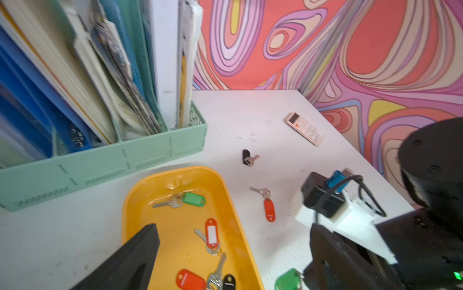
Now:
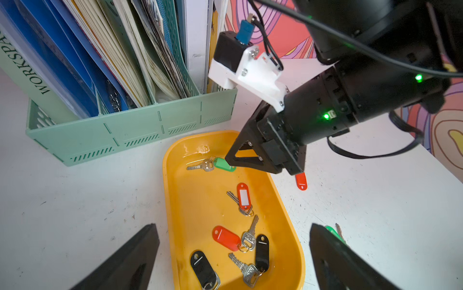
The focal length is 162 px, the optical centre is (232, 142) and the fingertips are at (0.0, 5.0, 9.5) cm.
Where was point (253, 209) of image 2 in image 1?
[221, 247]
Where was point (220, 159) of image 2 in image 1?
[189, 194]
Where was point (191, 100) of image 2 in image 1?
[159, 136]
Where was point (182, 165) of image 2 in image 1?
[147, 203]
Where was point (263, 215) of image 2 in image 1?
[231, 252]
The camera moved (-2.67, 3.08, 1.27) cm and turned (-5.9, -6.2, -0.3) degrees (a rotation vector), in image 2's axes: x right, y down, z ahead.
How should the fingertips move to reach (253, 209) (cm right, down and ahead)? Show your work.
Same point in image 1: (221, 247)
Lens distortion: small, but non-square pixels can throw off triangulation
Depth ≈ 29.8 cm
Right of the camera ≈ 3.9 cm
Down from the camera ≈ 11.5 cm
From the fingertips = (right, down, depth) − fingertips = (3.9, 11.5, 29.8) − (0.0, 5.0, 9.5) = (3.9, 6.5, 20.3) cm
If I closed now, would that point be between the fingertips? no
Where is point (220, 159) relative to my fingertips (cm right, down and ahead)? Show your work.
Same point in image 1: (189, 194)
Lens distortion: small, but non-square pixels can throw off triangulation
Depth ≈ 33.8 cm
Right of the camera ≈ -2.6 cm
Down from the camera ≈ 3.3 cm
From the fingertips = (right, down, depth) − fingertips = (-2.6, 3.3, 33.8) − (0.0, 5.0, 9.5) = (-2.6, -1.7, 24.3) cm
If I closed now, would that point be between the fingertips? no
